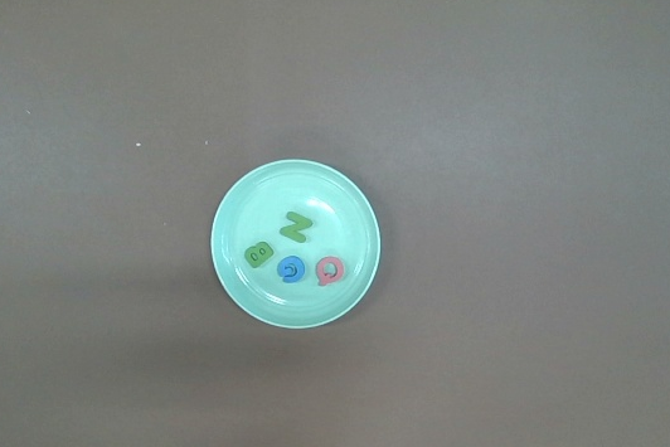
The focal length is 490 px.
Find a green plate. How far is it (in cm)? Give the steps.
Pixel: (296, 242)
Edges: (210, 244), (379, 244)
Apparent span = 379 − 210 = 169 px
True span ≈ 19.7 cm
Distance = focal length × true span / apparent span = 490 × 19.7 / 169 = 57.1 cm
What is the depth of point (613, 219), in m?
0.585
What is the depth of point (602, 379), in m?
0.621
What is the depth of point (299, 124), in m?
0.570
